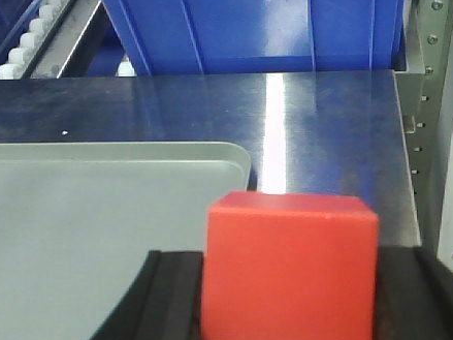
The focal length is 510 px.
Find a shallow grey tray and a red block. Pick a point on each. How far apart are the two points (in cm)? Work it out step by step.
Shallow grey tray: pixel (60, 221), depth ≈ 42.9 cm
Red block: pixel (289, 266), depth ≈ 9.8 cm
Gap in the image plane ≈ 19.5 cm
Depth gap = 42.9 - 9.8 = 33.1 cm
Distance = sqrt(gap in the image plane^2 + depth gap^2) = sqrt(19.5^2 + 33.1^2) = 38.4 cm
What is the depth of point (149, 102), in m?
0.56
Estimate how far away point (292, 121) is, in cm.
52.1
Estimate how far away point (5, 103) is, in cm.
58.8
